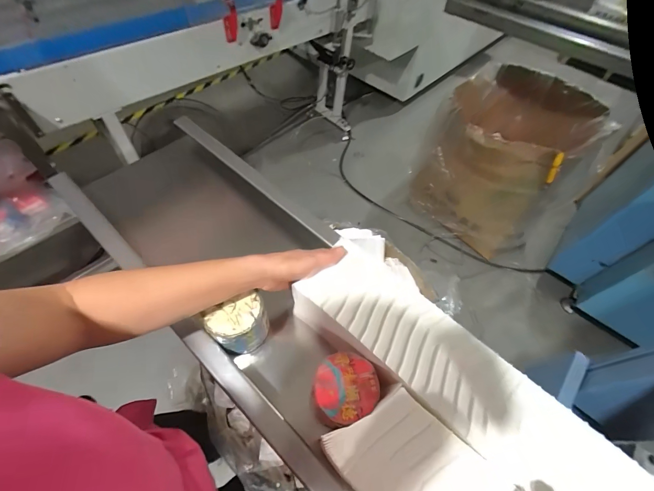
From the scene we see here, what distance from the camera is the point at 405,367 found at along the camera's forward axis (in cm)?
38.2

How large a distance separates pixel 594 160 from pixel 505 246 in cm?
50.4

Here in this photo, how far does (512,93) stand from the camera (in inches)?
61.08

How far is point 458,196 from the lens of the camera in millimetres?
1441

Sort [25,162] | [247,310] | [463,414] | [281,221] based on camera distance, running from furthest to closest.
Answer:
[25,162], [281,221], [247,310], [463,414]

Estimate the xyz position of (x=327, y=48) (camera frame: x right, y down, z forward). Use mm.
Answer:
(5, -1157, 1797)

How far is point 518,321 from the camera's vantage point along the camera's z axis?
4.668 feet

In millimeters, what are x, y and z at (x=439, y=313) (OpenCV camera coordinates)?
(157, 95, 425)

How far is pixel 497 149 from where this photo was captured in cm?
117.9

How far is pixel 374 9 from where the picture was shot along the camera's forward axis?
1.684m

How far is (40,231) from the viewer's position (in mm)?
1084

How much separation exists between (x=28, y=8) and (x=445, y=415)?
1.464 m

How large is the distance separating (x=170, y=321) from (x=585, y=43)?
2.052 m

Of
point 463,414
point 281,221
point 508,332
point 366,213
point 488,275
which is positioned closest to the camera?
point 463,414

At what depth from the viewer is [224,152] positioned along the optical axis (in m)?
0.662

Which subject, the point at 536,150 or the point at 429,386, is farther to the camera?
the point at 536,150

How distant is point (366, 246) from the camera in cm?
86.7

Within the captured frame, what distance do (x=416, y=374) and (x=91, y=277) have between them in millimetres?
391

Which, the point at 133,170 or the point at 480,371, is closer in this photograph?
the point at 480,371

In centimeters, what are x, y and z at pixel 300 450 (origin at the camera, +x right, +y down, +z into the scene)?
(-3.4, 26.3, 39.2)

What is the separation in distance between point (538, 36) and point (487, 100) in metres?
0.429

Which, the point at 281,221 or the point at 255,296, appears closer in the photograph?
the point at 255,296

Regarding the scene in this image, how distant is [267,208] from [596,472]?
0.652m
